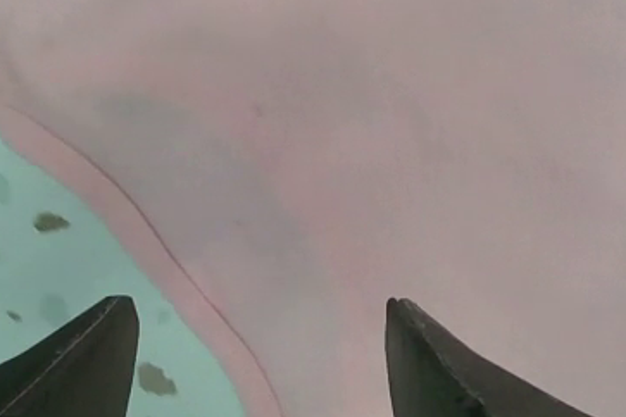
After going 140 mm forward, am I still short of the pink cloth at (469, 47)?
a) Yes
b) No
b
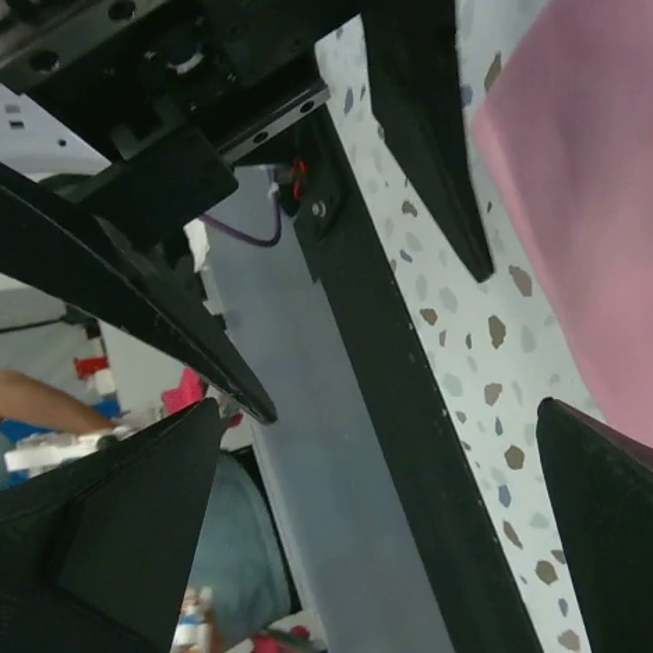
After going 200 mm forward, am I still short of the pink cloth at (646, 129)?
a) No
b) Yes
a
